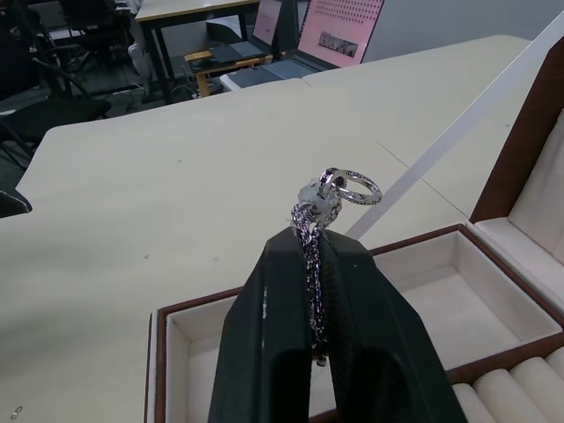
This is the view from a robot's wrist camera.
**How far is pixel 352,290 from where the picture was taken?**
6.8 cm, roughly.

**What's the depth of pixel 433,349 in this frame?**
That's 6.3 cm.

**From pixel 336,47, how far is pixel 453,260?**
~86.0 cm

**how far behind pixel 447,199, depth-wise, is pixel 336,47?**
Around 64.3 cm, I think.

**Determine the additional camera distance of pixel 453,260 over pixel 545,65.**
It's 4.4 cm deeper.

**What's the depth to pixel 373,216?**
Around 16.4 cm.

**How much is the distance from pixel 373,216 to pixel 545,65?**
9.1 cm

